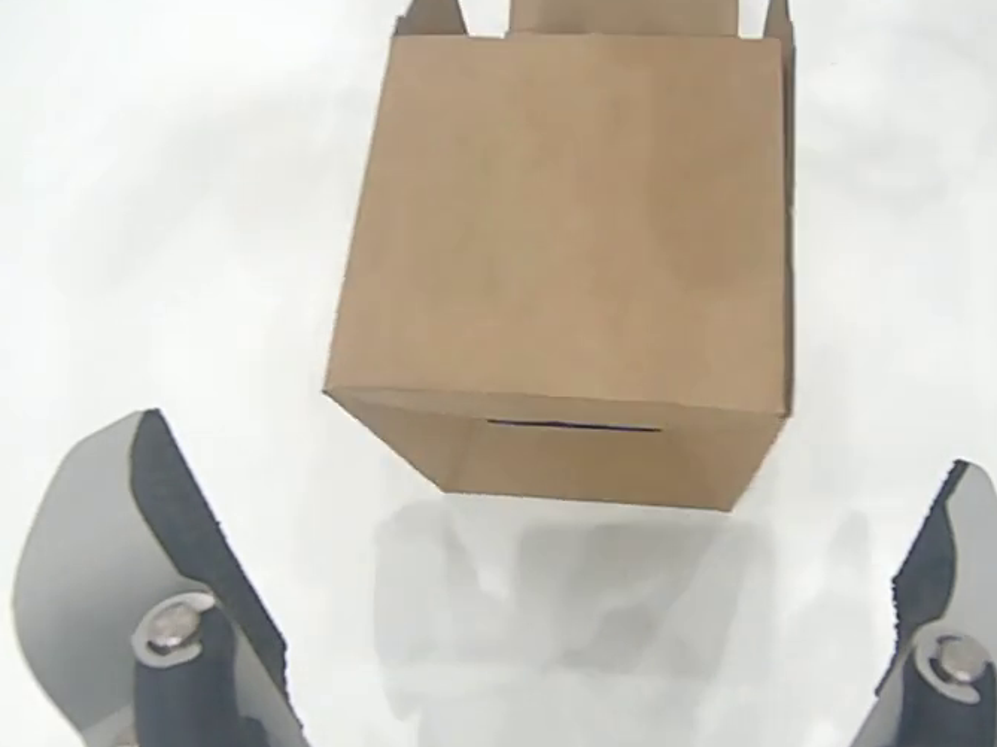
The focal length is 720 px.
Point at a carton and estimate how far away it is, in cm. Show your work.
Position in the image: (574, 231)
Edge pixels: (353, 230), (791, 237)
Span in the image = sqrt((791 - 353)^2 + (237 - 230)^2) = 438 px
Actual span ≈ 8.2 cm
Distance = focal length * actual span / span in the image = 720 * 8.2 / 438 = 13.5 cm
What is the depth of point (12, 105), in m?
0.260
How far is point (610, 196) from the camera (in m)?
0.134
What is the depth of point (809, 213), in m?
0.220
